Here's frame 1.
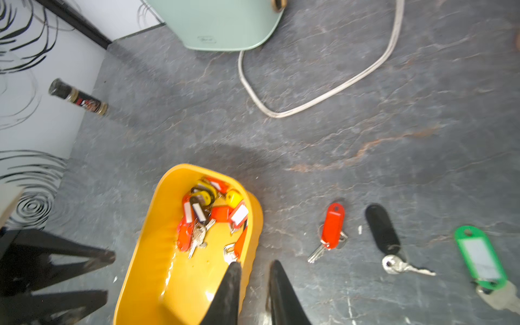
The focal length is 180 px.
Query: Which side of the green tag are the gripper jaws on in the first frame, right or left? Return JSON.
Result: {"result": "left"}
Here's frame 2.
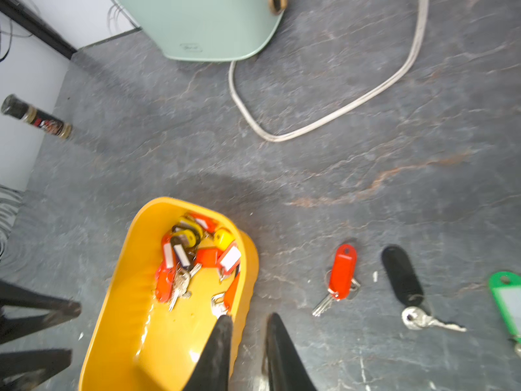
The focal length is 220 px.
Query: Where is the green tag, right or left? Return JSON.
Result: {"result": "right"}
